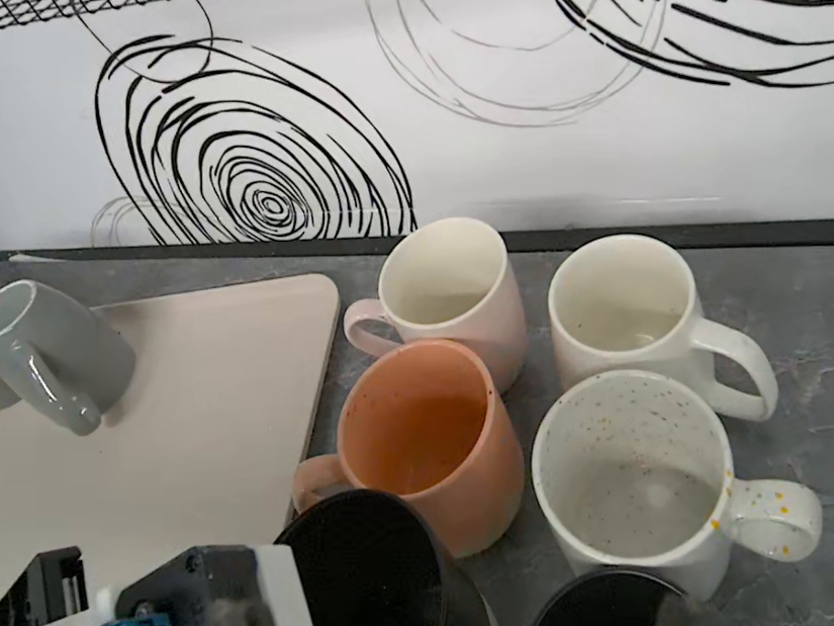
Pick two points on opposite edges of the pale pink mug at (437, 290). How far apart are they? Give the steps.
Physical span ≈ 9.3 cm
Edges: (380, 275), (525, 315)
Span in the image = √((525 − 380)² + (315 − 275)²) = 150 px
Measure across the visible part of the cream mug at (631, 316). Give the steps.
Physical span ≈ 10.8 cm
Edges: (548, 302), (749, 336)
Span in the image = √((749 − 548)² + (336 − 302)²) = 204 px
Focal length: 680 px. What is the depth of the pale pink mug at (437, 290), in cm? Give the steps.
Distance from the camera = focal length × physical span / span in the image = 680 × 9.3 / 150 = 42.2 cm
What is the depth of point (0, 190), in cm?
75.1
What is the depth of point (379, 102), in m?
0.535
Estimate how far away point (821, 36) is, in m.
0.409
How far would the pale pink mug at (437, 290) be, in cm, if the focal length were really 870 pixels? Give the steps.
Distance from the camera = focal length × physical span / span in the image = 870 × 9.3 / 150 = 53.9 cm
